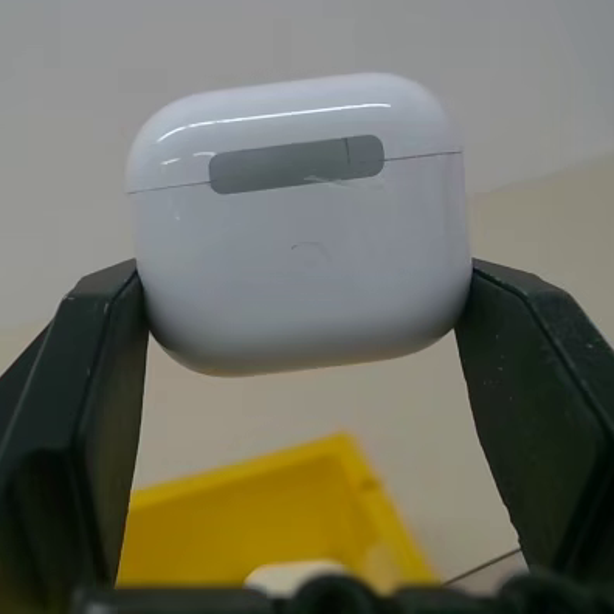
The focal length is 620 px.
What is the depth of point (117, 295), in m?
0.083
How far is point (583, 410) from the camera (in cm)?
6.2
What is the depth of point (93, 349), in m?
0.071
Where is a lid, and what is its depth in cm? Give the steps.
Position in the image: (202, 126)
Edges: (132, 146), (441, 108)
Size in the image = √((441 - 132)² + (146 - 108)²) = 311 px
Physical size ≈ 4.5 cm
Depth = focal length · physical size / size in the image = 620 · 4.5 / 311 = 9.0 cm
